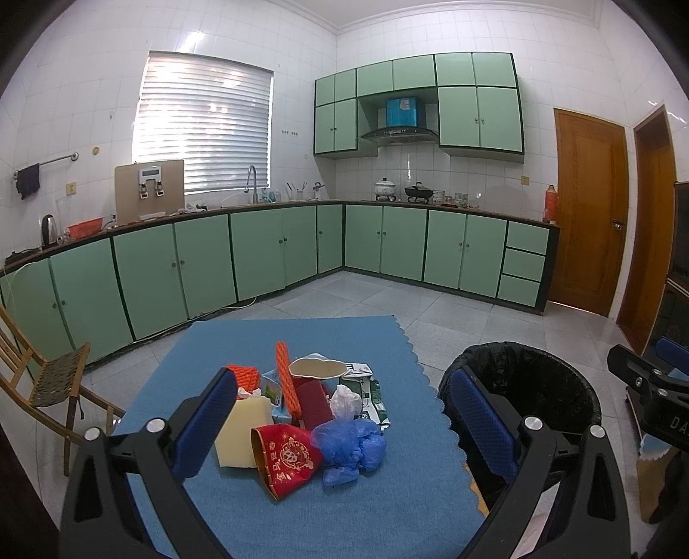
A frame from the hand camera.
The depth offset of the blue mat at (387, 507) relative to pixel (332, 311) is -6 feet.
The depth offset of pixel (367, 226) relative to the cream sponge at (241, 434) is 7 feet.
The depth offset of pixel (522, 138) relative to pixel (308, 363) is 4 feet.
